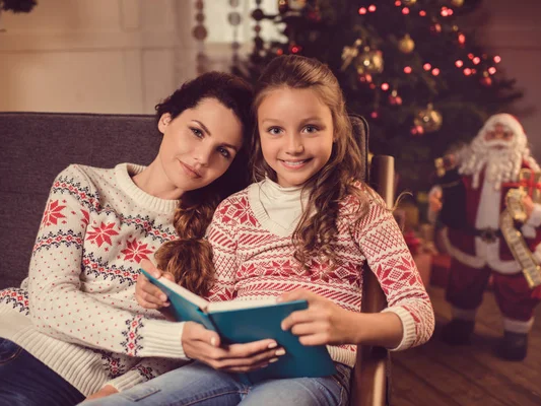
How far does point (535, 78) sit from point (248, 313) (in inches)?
116

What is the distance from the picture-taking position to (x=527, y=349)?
249cm

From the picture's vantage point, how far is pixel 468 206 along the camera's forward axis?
263cm

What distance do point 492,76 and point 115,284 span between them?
2340 millimetres

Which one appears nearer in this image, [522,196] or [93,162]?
[93,162]

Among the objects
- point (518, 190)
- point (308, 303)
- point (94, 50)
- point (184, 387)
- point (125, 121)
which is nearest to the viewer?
point (308, 303)

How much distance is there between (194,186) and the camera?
4.50 ft

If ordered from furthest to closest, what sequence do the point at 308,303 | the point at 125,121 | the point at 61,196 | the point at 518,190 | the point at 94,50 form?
the point at 94,50 > the point at 518,190 > the point at 125,121 > the point at 61,196 > the point at 308,303

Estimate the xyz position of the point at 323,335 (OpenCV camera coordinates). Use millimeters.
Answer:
(86, 215, 961)

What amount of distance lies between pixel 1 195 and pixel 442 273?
225cm

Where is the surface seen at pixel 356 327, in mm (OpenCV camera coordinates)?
(149, 215, 1026)

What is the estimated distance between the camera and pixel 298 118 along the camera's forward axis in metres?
1.26

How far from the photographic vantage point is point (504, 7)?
340cm

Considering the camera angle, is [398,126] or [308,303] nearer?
[308,303]

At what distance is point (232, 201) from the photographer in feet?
4.63

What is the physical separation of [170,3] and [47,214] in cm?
238

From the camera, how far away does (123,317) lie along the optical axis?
1168mm

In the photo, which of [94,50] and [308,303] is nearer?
[308,303]

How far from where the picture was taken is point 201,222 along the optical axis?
142 centimetres

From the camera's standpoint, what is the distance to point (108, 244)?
1.32 meters

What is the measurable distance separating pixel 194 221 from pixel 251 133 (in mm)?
249

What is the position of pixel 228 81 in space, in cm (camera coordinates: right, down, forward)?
(-10, -28, 139)

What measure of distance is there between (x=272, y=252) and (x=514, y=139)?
161 centimetres
